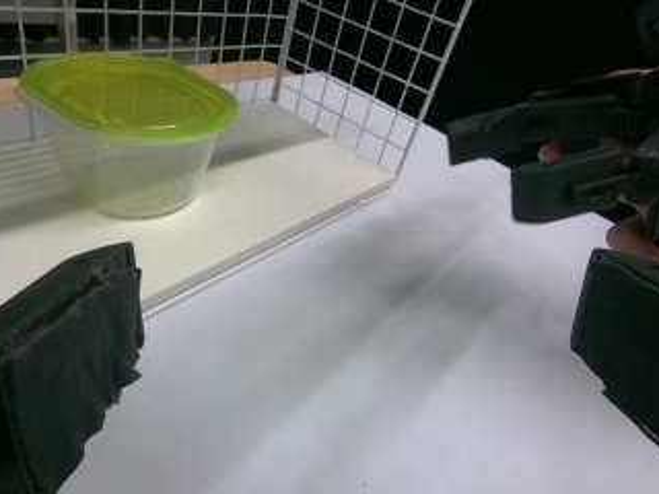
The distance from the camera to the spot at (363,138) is 0.469 meters.
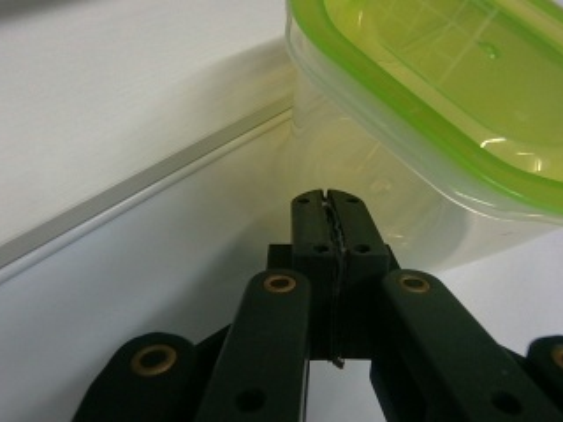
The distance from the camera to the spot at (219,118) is 0.129 meters.
